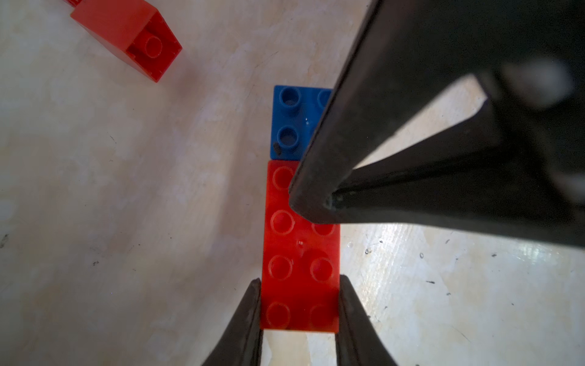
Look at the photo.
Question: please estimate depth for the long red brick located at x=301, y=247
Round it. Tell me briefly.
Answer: I'd estimate 8 cm.

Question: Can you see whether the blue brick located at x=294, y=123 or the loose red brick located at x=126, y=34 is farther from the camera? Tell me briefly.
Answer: That would be the loose red brick.

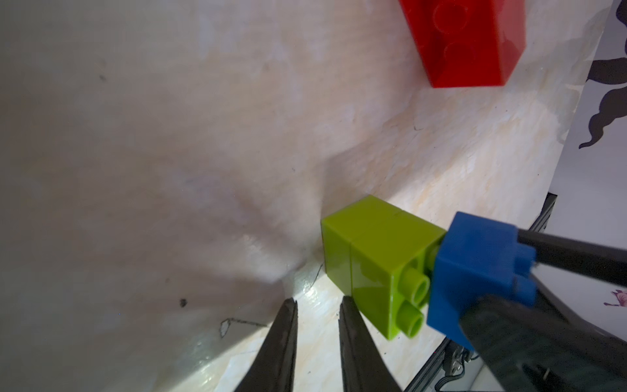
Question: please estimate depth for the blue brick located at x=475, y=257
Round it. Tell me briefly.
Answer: I'd estimate 7 cm.

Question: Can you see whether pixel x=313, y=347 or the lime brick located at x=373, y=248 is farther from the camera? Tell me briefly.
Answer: That would be pixel x=313, y=347.

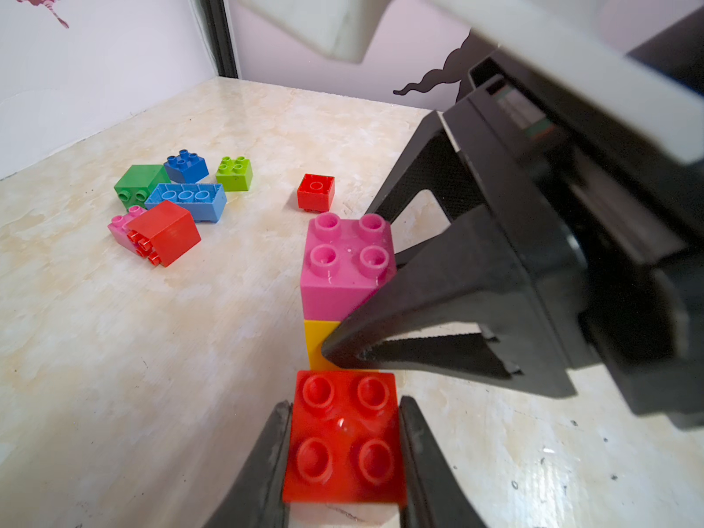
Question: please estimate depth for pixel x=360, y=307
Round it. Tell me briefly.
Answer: I'd estimate 10 cm.

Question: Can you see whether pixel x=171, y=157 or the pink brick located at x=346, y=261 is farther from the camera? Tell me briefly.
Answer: That would be pixel x=171, y=157.

